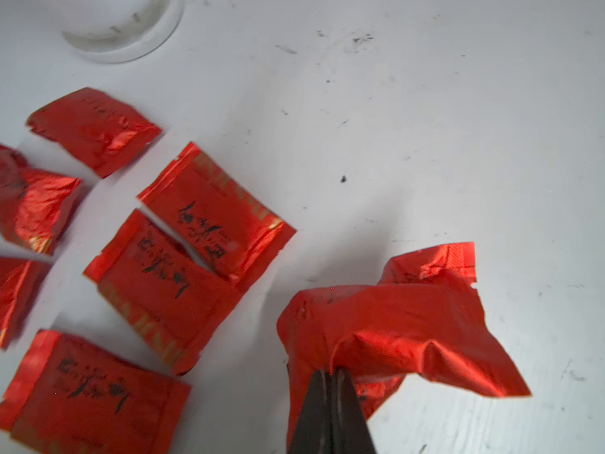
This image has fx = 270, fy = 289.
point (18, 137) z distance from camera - 10.6 inches
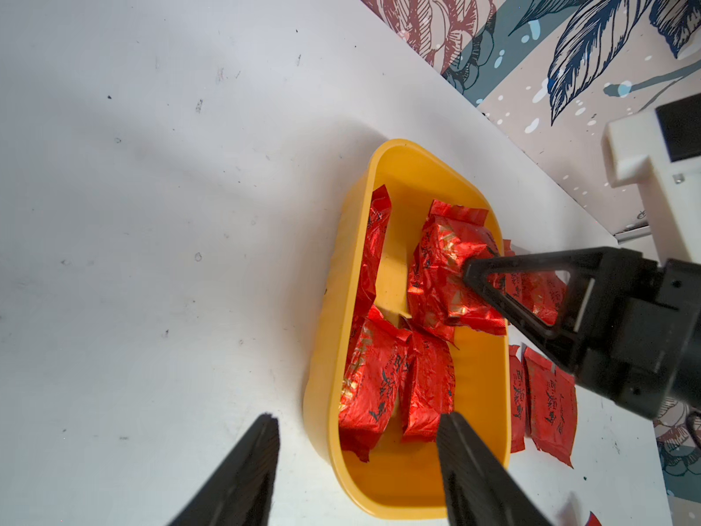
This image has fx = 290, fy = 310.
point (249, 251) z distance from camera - 8.6 inches
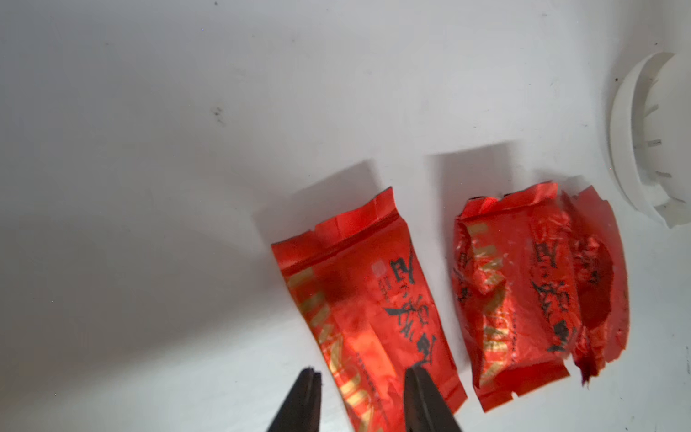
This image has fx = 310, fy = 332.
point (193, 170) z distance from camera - 4.6 inches
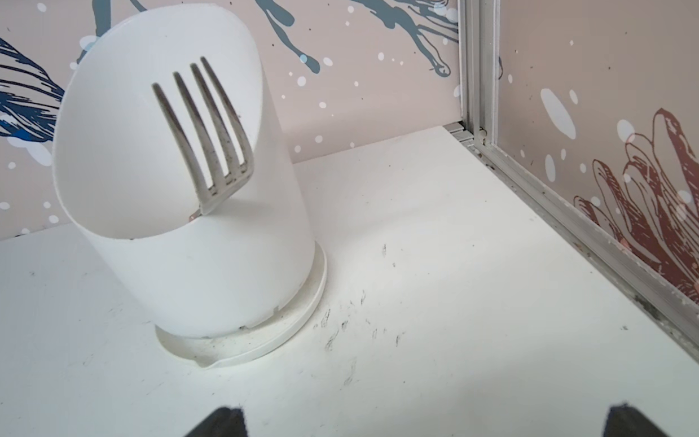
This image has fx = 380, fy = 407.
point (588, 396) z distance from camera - 7.5 inches
